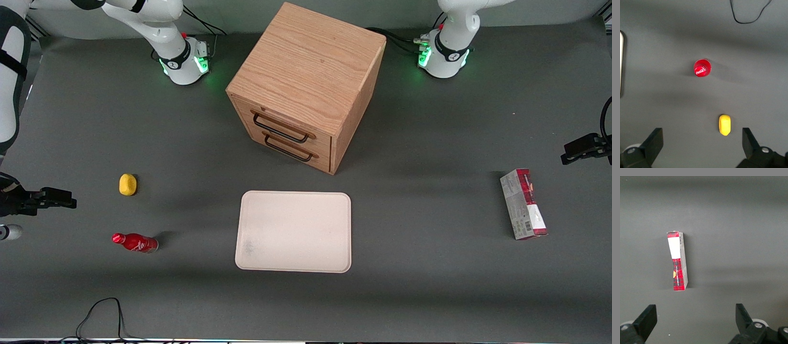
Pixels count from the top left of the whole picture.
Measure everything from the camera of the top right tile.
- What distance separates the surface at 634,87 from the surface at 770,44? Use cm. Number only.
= 53.5
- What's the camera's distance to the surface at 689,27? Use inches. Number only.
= 18.8
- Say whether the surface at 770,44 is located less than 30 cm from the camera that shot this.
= no
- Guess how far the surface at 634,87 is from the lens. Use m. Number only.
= 0.533
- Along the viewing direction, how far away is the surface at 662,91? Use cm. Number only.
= 53.1
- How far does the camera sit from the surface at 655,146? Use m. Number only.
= 0.124
